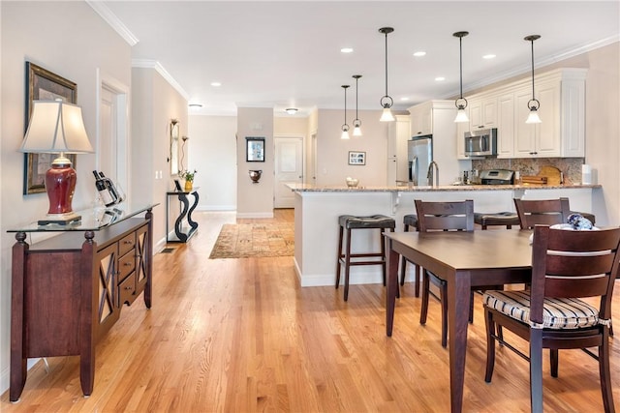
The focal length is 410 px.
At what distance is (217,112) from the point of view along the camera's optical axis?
10508mm

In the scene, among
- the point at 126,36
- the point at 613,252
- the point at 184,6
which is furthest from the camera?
the point at 126,36

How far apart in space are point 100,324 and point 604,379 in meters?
2.54

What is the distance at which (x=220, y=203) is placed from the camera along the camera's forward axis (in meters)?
11.2

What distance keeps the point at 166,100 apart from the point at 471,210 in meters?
4.80

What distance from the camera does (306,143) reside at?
11.0m

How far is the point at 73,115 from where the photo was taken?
2207mm

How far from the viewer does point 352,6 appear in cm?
344

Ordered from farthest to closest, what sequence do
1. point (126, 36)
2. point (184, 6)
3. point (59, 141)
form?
point (126, 36) > point (184, 6) > point (59, 141)

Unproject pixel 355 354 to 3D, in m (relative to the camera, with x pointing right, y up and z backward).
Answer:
(0.28, -0.93, -2.54)

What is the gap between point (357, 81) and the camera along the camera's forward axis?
252 inches

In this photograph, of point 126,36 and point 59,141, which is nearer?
point 59,141

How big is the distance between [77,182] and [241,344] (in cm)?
172

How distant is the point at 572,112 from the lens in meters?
4.53

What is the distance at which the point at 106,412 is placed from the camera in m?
1.91

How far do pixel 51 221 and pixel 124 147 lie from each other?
7.64 ft

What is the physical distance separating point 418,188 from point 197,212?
25.8 feet

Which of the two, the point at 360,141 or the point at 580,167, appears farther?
the point at 360,141

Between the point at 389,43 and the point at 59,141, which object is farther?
the point at 389,43

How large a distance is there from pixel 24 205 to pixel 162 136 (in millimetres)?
3752

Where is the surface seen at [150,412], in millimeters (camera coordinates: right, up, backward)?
(-752, -974, -1913)

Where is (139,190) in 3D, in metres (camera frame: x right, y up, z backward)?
(-2.27, 0.22, -5.42)

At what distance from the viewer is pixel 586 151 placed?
4.56 meters
